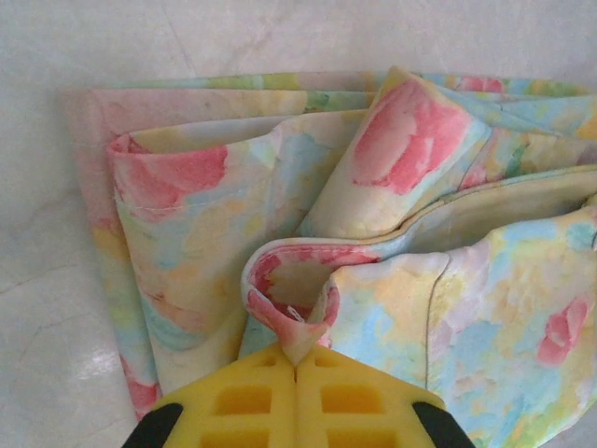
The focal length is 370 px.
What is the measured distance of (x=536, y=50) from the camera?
15.6 cm

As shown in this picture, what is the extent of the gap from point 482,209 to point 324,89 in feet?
0.248

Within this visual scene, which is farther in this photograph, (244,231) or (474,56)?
(474,56)

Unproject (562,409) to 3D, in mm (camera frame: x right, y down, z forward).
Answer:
(129, 88, 174)

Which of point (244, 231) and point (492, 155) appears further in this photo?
point (492, 155)

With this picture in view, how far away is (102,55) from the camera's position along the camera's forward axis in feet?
0.290

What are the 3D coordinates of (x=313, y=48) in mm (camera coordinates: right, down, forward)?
(6, -54, 112)

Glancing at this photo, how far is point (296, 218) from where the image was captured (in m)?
0.112

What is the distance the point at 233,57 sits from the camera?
0.335 feet

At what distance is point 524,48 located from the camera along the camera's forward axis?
152 mm

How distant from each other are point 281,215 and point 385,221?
30 mm

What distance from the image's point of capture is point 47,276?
9.7cm

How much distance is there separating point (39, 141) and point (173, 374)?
0.237ft

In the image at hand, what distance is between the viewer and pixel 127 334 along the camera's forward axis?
0.107 metres

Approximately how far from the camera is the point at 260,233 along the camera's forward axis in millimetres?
105

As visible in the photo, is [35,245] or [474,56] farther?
[474,56]

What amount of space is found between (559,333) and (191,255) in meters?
0.167
